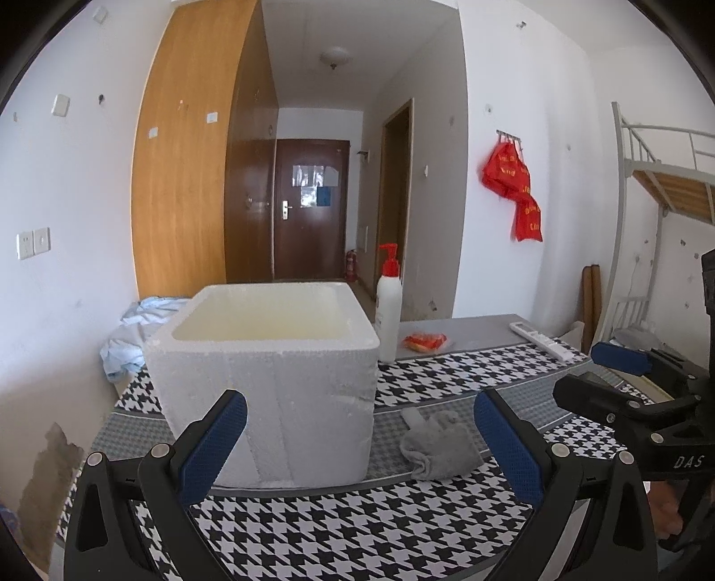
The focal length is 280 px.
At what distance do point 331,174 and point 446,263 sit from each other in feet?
8.376

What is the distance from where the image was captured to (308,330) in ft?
1.042

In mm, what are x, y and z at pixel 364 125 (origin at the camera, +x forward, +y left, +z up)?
(3114, -62, 2496)

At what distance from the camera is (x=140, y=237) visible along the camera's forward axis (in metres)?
1.064

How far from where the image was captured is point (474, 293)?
1.481 m

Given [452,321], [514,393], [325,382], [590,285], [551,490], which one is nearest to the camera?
[551,490]

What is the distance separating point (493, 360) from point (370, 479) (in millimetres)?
331

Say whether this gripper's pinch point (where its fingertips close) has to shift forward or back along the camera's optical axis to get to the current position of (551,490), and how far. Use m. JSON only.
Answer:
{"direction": "back", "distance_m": 0.085}

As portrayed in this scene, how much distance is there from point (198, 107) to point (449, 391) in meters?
1.556

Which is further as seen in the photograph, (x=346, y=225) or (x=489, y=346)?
(x=346, y=225)

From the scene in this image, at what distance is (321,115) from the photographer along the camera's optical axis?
3028 mm

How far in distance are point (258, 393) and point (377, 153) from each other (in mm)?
3081

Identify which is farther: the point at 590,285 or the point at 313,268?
the point at 313,268

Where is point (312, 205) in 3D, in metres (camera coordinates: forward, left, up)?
(3.459, 0.631, 1.409)

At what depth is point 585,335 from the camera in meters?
1.684

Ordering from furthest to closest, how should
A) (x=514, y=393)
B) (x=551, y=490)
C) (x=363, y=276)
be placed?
(x=363, y=276), (x=514, y=393), (x=551, y=490)

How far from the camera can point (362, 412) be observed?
19.3 cm

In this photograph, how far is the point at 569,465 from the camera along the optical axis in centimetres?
5.2

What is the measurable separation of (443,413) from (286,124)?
3892 millimetres

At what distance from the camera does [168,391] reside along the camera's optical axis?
0.156m

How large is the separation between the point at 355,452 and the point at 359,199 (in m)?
3.668

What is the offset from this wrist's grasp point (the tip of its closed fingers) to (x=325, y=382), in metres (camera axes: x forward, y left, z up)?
(0.045, 0.023, -0.012)

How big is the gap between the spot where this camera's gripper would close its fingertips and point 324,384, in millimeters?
53

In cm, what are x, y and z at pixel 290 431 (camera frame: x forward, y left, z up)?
(18.6, 5.1, -8.9)

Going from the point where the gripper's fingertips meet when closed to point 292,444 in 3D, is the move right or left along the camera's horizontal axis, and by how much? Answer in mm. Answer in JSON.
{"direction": "left", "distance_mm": 51}

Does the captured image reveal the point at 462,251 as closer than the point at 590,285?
Yes

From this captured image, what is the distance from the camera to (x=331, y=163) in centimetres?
330.5
